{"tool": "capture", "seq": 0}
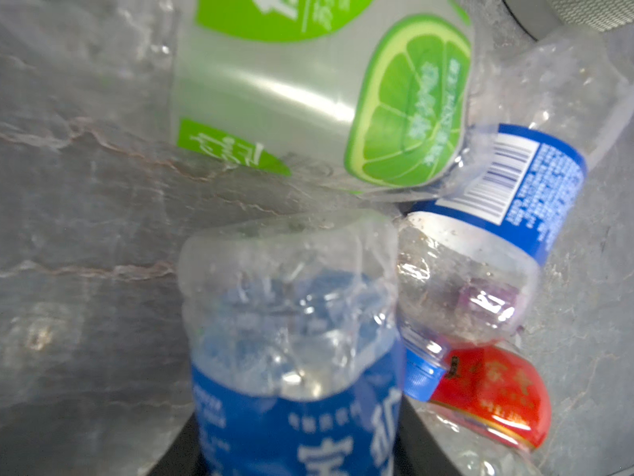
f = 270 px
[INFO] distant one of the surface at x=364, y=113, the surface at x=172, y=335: The surface at x=172, y=335
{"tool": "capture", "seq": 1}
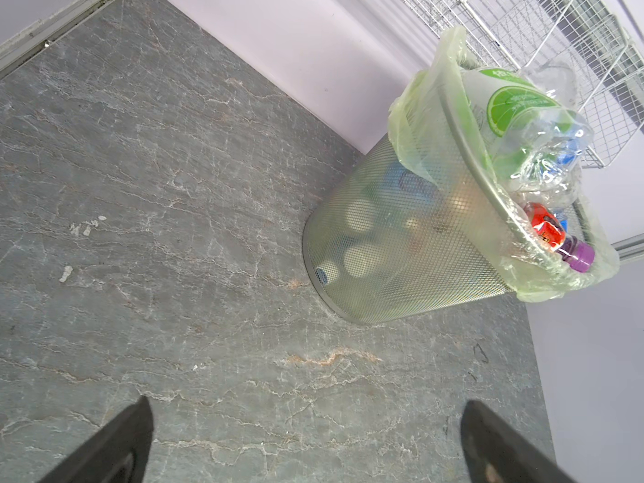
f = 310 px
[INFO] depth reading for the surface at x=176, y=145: 43.3 cm
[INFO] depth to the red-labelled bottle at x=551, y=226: 29.4 cm
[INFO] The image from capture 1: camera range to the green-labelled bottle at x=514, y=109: 29.2 cm
